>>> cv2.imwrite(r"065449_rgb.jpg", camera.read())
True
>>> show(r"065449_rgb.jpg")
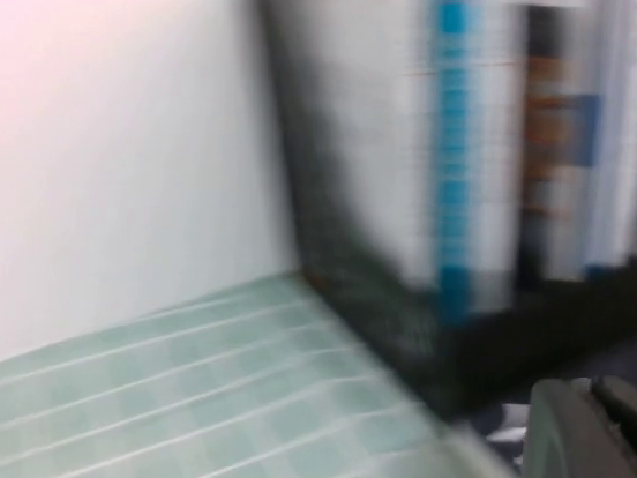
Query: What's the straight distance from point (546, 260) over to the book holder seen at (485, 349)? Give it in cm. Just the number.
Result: 8.0
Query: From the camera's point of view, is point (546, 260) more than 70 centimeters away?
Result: No.
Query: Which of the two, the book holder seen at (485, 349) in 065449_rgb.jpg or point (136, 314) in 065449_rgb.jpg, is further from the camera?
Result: point (136, 314) in 065449_rgb.jpg
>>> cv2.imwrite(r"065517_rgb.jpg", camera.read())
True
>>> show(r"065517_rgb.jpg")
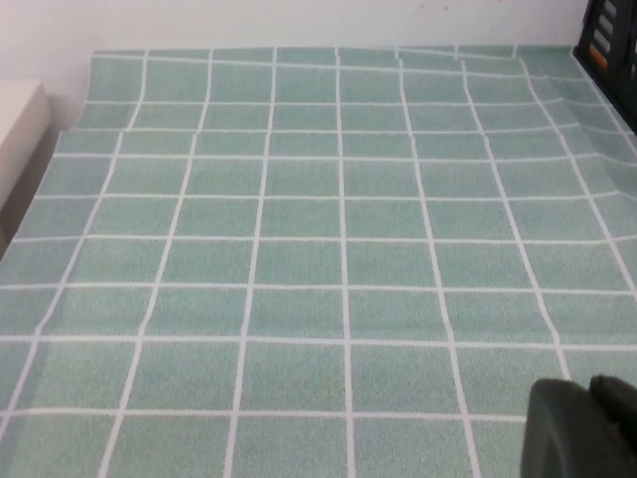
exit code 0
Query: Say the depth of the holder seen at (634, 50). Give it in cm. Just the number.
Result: 46.1
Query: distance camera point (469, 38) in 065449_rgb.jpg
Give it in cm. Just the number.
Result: 37.3
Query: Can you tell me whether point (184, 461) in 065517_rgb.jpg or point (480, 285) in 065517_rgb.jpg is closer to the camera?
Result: point (184, 461) in 065517_rgb.jpg
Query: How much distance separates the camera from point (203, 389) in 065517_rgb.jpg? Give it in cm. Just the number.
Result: 28.8
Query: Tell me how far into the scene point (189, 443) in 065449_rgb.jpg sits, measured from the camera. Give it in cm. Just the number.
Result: 45.1
